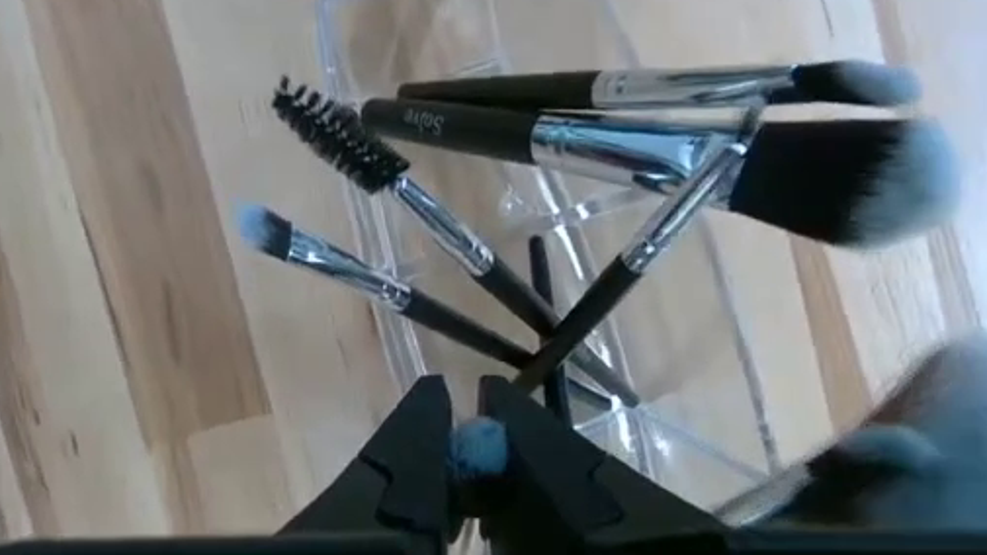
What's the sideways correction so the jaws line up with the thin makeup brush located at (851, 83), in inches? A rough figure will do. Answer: right: 2
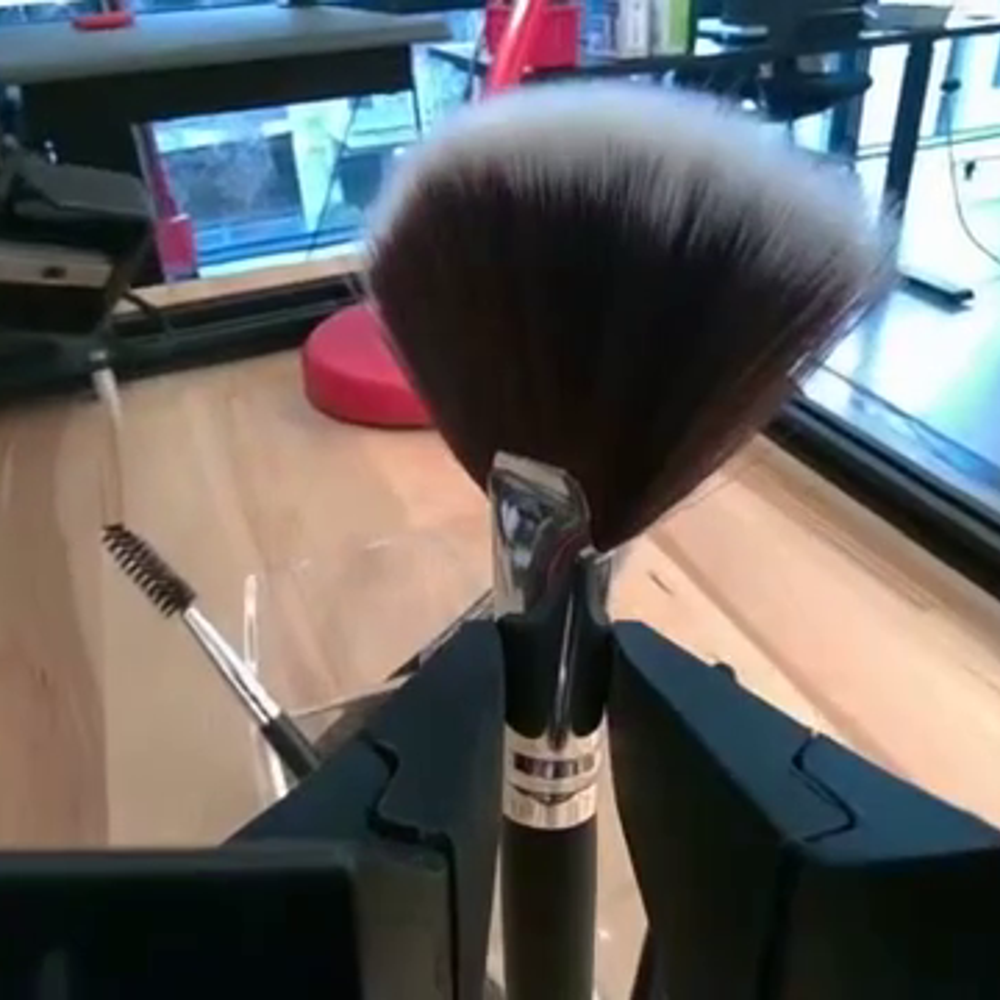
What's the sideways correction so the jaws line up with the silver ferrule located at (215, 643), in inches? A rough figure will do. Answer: left: 3
